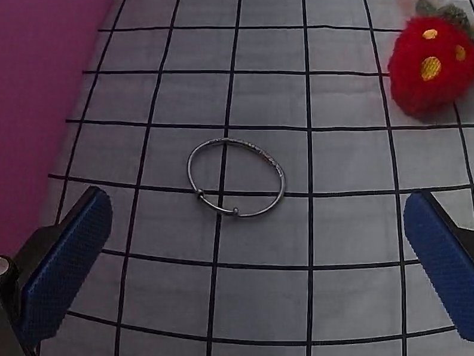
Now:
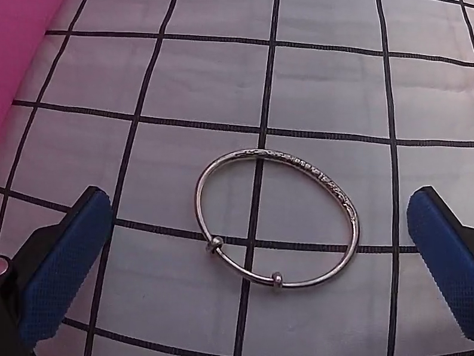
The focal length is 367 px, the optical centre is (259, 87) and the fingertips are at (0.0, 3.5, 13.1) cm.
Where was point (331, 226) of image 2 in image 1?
[268, 181]
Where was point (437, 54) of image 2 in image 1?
[345, 69]
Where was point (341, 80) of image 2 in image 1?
[277, 93]
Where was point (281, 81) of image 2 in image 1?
[237, 96]
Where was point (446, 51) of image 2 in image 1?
[353, 66]
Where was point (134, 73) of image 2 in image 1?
[144, 97]
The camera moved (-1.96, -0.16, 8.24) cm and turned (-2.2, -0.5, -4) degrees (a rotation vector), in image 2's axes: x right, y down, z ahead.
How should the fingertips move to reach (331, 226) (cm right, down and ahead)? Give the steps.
In image 1: (268, 181)
Lens distortion: too large to triangulate
Depth by eye: about 11.0 cm
Right of the camera: about 2.3 cm
Down from the camera: about 4.5 cm
Offset = (right, down, depth) - fingertips = (2.3, 4.5, 11.0) - (0.0, 3.5, 13.1) = (2.3, 1.0, -2.1) cm
If I closed now, would that point be between the fingertips? maybe
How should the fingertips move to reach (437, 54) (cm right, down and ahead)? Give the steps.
In image 1: (345, 69)
Lens distortion: too large to triangulate
Depth by eye: about 14.7 cm
Right of the camera: about 7.8 cm
Down from the camera: about -1.4 cm
Offset = (right, down, depth) - fingertips = (7.8, -1.4, 14.7) - (0.0, 3.5, 13.1) = (7.8, -4.9, 1.6) cm
If I closed now, would that point be between the fingertips? no
